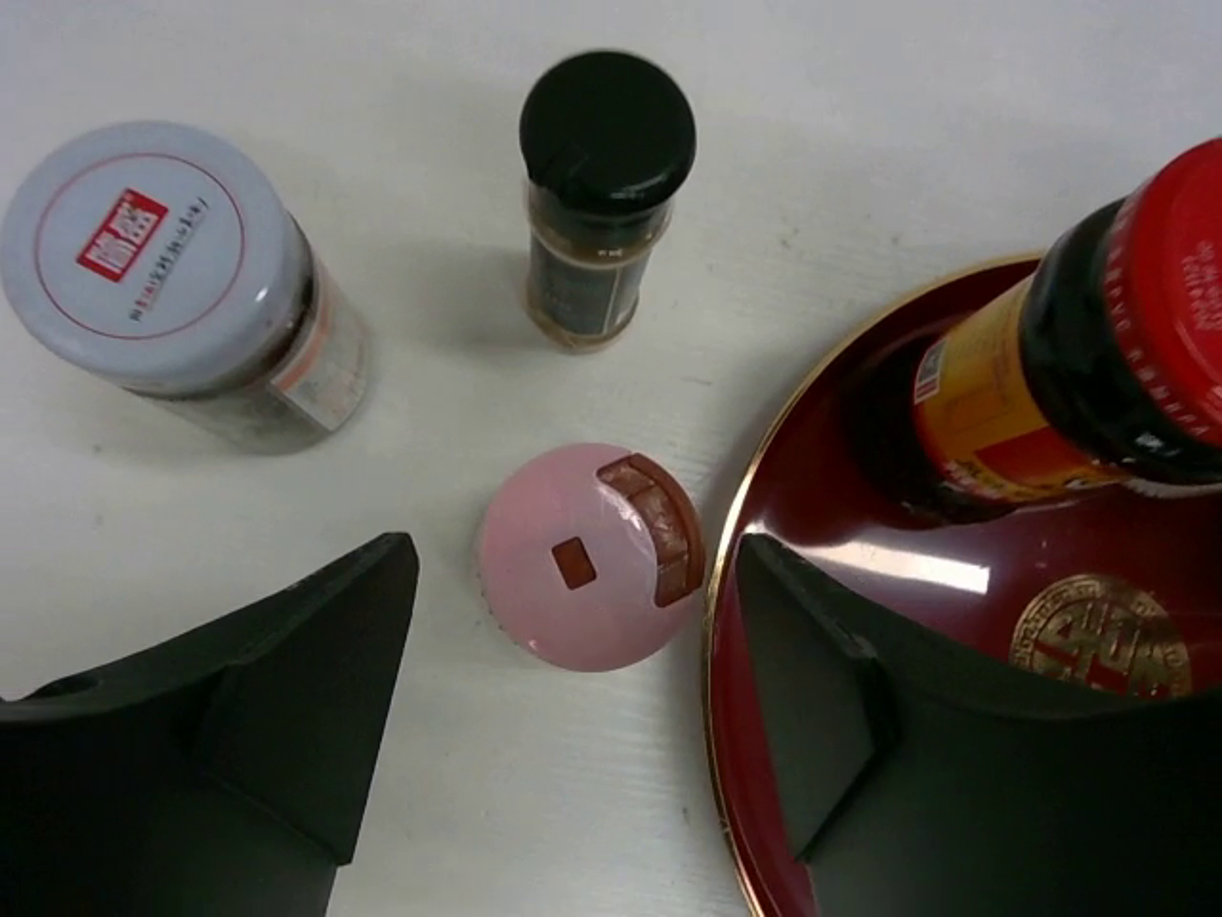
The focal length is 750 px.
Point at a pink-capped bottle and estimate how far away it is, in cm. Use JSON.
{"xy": [583, 558], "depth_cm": 15.0}
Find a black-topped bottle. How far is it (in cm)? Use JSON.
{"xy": [606, 191], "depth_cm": 16.6}
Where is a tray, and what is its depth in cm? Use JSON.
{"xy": [835, 447], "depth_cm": 26.5}
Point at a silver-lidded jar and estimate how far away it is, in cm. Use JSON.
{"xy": [163, 268], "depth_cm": 16.3}
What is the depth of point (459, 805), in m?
0.240
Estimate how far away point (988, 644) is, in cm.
26.0
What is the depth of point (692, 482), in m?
0.264
